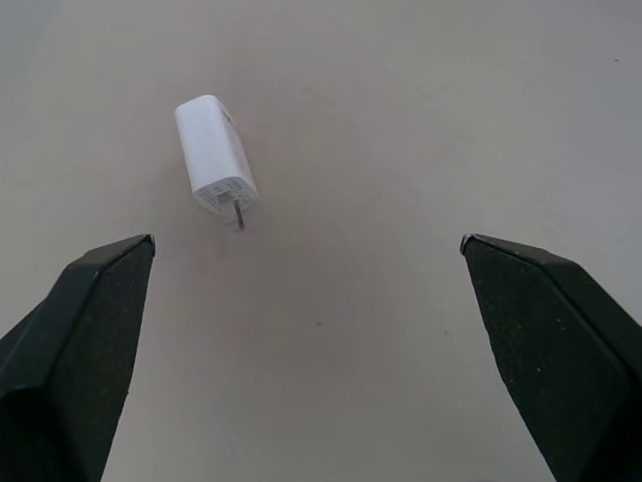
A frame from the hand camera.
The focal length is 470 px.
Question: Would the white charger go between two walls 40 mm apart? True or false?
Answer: True

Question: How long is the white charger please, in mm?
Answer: 54 mm

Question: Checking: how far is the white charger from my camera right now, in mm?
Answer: 181 mm

